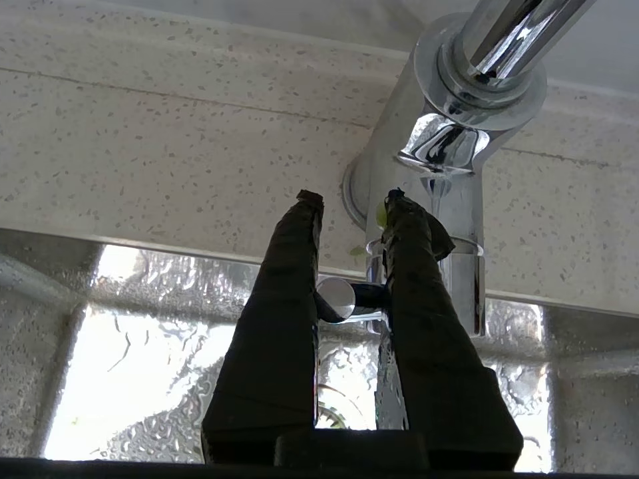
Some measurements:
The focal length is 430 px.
Input: I need the actual distance from the spot at [630, 216] to the spot at [458, 275], not the on-screen one. Answer in inches.
Output: Around 6.3 inches.
Input: I need to know if the spot at [371, 30] is closer than 10 inches to the camera. Reply YES or NO.
Output: YES.
Input: So how far away from us is the spot at [630, 216] in this picture? Answer in inches.
Output: About 9.9 inches.
Input: Check which of the spot at [568, 60] and the spot at [468, 265] is farther from the camera.
Output: That would be the spot at [568, 60].
Input: From the camera's point of view, which is nearer: the spot at [158, 136] or the spot at [458, 275]?
Output: The spot at [458, 275], by the look of it.
Input: distance the spot at [468, 265] and the spot at [371, 30]
Answer in inches.
Output: I get 4.6 inches.
Input: Range to the spot at [509, 83]? Answer in inches.
Output: Estimated at 5.2 inches.
